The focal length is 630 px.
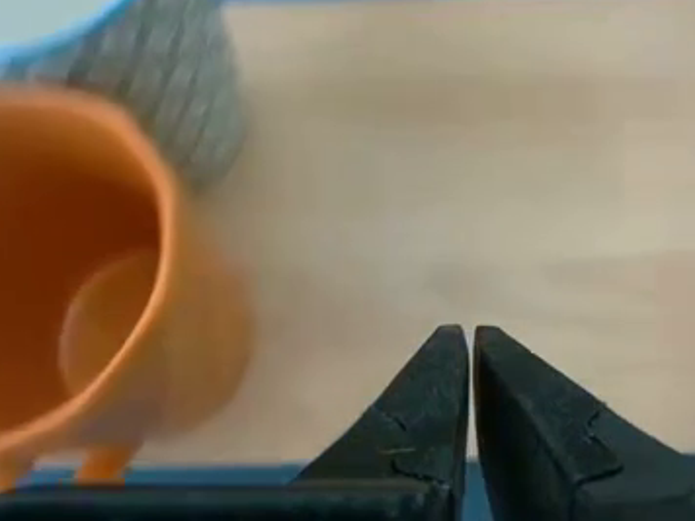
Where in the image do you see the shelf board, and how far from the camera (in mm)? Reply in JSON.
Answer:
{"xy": [565, 178], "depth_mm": 236}

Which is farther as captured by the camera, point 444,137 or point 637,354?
point 444,137

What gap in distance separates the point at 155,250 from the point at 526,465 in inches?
7.29

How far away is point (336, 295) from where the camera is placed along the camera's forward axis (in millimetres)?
234

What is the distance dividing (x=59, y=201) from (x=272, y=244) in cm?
7.6

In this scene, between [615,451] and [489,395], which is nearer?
[615,451]

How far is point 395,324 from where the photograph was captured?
0.226m

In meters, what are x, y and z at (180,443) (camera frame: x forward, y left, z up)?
(0.224, 0.056, -0.062)

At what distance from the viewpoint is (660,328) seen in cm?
21.2

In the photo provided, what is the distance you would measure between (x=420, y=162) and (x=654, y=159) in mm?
91

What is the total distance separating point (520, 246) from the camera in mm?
230

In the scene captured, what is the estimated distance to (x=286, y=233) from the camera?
0.245 metres

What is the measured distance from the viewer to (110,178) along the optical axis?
0.189 meters

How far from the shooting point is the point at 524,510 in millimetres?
73

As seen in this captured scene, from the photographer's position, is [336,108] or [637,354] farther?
[336,108]

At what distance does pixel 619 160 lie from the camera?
0.235 metres

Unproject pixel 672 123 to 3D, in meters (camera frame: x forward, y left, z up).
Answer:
(0.237, -0.129, 0.054)

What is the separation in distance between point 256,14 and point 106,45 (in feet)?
0.432
